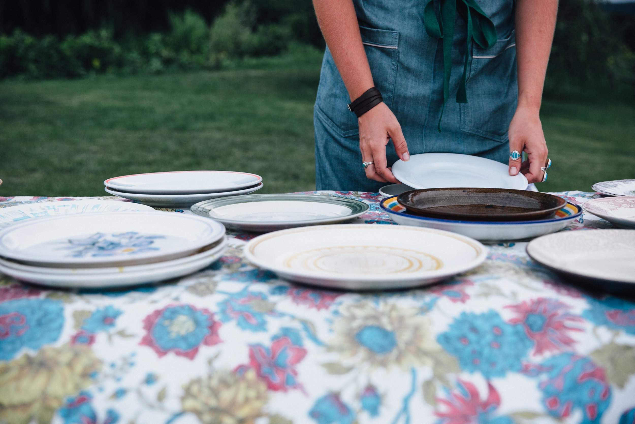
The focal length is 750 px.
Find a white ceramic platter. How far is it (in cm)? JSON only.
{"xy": [365, 256], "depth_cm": 89.3}
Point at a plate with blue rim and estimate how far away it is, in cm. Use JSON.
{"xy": [486, 226], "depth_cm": 93.2}
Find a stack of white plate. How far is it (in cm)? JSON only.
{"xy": [182, 186], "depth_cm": 130.2}
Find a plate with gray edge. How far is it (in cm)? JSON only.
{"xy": [279, 212], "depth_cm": 111.8}
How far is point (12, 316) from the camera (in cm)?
78.2
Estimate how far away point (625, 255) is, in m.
0.896
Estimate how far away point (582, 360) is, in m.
0.771
